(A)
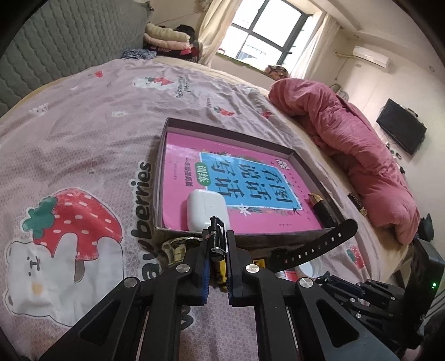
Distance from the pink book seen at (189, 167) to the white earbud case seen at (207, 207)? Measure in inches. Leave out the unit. 3.6
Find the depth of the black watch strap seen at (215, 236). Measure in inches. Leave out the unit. 3.9
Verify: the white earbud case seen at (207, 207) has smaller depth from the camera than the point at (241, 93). yep
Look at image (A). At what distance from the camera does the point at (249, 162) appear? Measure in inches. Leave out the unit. 12.6
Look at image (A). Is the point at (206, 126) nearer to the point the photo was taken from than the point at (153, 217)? nope
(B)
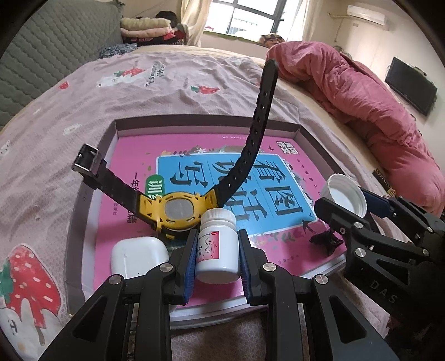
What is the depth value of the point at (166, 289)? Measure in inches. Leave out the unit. 2.6
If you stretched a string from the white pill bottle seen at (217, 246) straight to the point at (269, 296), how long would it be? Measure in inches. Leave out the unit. 1.6
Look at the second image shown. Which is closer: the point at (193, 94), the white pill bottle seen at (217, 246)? white pill bottle seen at (217, 246)
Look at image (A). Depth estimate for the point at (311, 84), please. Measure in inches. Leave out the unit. 29.6
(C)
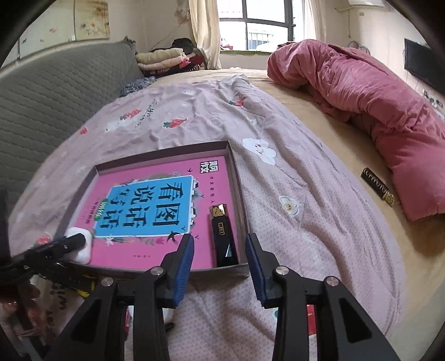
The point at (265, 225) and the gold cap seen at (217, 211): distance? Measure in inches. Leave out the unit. 2.3
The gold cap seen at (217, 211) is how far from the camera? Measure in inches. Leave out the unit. 7.8
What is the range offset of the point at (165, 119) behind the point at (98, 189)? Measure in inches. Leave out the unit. 7.4
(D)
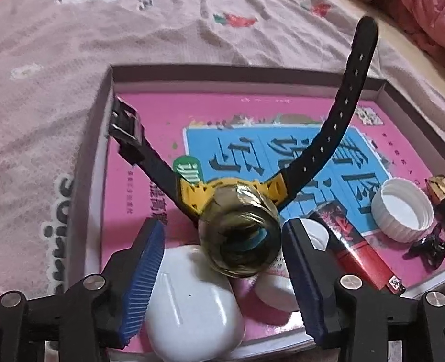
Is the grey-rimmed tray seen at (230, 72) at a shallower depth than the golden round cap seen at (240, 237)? nope
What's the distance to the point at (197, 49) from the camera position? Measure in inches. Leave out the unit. 12.9
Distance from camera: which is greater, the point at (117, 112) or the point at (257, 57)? point at (257, 57)
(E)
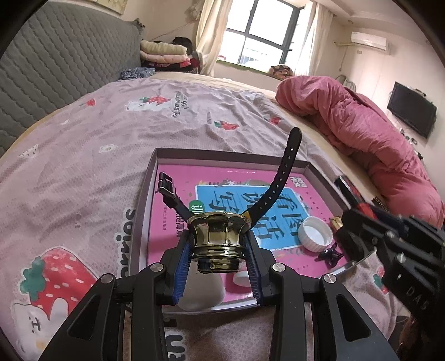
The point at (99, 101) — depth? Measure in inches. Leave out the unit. 16.5
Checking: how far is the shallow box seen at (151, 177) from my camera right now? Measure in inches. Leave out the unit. 8.6
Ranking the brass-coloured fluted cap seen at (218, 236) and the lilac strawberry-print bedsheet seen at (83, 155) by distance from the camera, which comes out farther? lilac strawberry-print bedsheet
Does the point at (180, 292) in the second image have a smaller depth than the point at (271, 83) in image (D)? yep
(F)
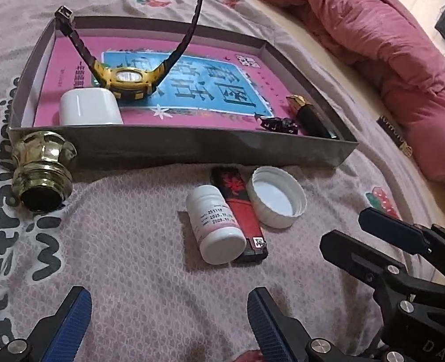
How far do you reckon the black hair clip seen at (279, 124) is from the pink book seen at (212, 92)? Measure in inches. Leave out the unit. 2.9
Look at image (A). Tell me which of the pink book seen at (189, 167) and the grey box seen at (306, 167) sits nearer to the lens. pink book
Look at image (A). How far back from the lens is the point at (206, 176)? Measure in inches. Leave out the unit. 9.6
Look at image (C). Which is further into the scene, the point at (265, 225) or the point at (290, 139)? point at (290, 139)
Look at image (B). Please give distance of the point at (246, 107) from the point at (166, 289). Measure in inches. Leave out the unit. 14.6
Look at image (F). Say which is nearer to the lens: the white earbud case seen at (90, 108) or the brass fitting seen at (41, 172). brass fitting
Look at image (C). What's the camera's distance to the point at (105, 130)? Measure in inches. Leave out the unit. 19.8
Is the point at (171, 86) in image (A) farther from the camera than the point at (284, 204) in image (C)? yep
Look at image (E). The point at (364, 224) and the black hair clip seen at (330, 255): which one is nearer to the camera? point at (364, 224)
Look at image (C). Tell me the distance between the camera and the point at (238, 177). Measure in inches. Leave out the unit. 8.9
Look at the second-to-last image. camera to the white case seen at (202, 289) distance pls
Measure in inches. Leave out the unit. 4.7
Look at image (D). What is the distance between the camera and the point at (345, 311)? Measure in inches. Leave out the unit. 2.8
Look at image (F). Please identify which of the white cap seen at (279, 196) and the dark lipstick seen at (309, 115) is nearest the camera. white cap
